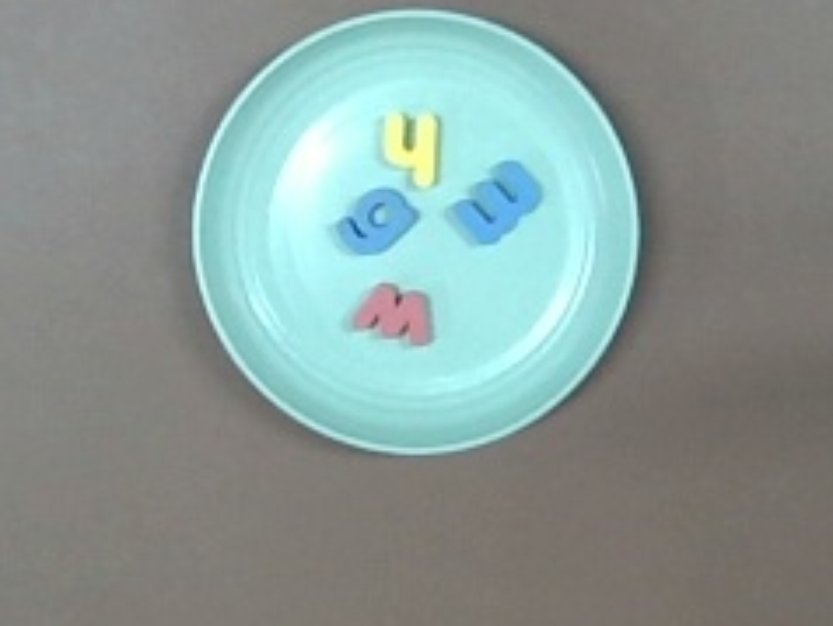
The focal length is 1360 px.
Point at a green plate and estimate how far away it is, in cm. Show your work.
Pixel: (288, 351)
Opposite edges: (190, 232), (638, 232)
Apparent size = 638 - 190 = 448 px
Real size ~ 20.1 cm
Distance from the camera = focal length * real size / apparent size = 1360 * 20.1 / 448 = 61.0 cm
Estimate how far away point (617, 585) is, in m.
0.653
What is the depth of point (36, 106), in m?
0.627
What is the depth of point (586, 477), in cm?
64.8
